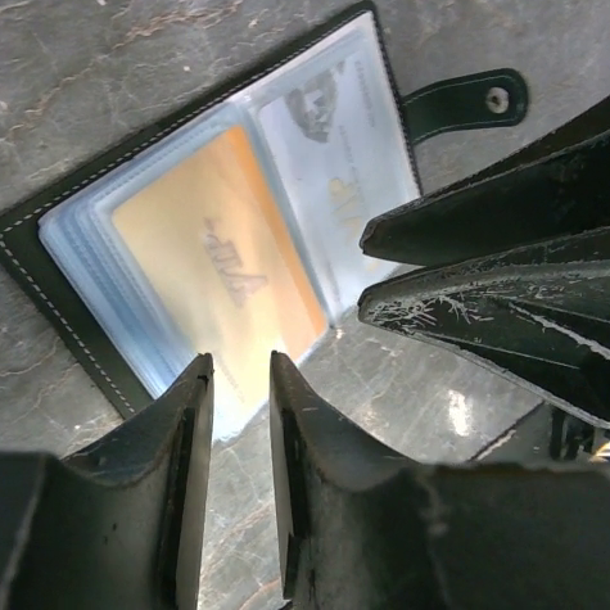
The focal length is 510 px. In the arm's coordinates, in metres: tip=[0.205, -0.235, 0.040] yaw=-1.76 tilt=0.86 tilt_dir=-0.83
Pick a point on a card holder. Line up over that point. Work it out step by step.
Card holder: at (189, 243)
Going straight down, the gripper lands at: (203, 351)
Offset right in the picture ~ -0.005 m
Offset up in the picture ~ 0.036 m
Picture right, in the arm's axes = (cos(yaw), sin(yaw)) = (cos(-1.76), sin(-1.76)) = (-0.188, -0.982)
Picture up, in the arm's axes = (-sin(yaw), cos(yaw)) = (0.982, -0.188)
Move = offset right * picture right + offset up * picture up = -0.005 * (-0.188, -0.982) + 0.036 * (0.982, -0.188) = (0.036, -0.002) m
Goal = tip + move = (0.205, -0.235) + (0.036, -0.002) = (0.241, -0.237) m
Distance to move = sqrt(0.036**2 + (-0.002)**2) = 0.036 m
Lined up already (within 0.02 m)? 0.036 >= 0.02, so no
